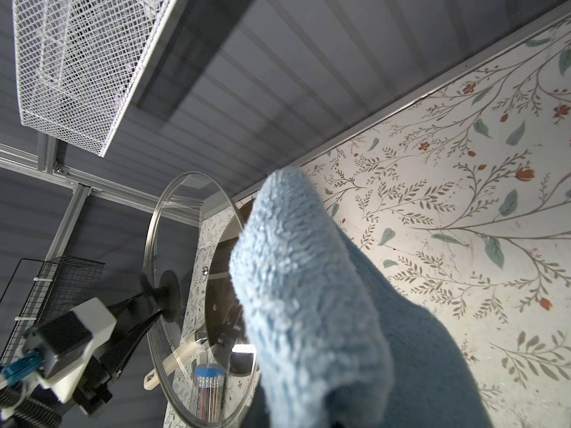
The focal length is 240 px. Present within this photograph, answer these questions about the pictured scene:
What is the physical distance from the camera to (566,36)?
0.265 meters

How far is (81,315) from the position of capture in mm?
207

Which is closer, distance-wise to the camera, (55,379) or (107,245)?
(55,379)

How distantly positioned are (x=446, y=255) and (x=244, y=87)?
0.415 m

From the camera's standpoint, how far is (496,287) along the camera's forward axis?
0.836 feet

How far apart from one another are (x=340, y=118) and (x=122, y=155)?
58.9cm

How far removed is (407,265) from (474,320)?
93 millimetres

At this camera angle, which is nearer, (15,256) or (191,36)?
(191,36)

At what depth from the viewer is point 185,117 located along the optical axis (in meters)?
0.524

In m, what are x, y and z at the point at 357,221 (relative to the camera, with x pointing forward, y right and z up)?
(0.416, 0.126, -0.012)

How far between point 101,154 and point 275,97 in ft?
1.068

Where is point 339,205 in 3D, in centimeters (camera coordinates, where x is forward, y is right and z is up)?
(45.6, 10.5, 1.5)

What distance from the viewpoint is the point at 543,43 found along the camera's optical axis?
28.0 cm

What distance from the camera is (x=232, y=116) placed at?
1.678 feet

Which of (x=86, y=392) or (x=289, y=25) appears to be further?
(x=289, y=25)

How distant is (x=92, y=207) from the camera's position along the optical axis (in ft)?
2.577

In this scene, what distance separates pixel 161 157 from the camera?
669mm

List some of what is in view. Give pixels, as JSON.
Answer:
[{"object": "light-blue cloth", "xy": [308, 296]}]
